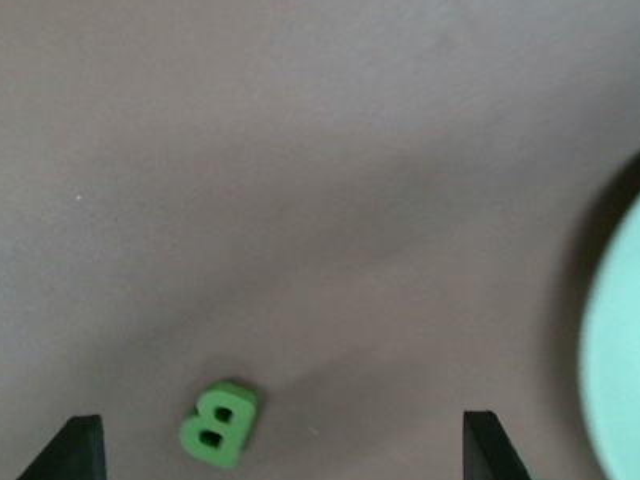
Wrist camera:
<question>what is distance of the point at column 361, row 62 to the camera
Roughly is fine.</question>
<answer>around 9 in</answer>
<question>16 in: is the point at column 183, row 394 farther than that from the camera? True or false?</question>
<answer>false</answer>
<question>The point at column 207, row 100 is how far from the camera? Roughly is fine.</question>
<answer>around 9 in</answer>
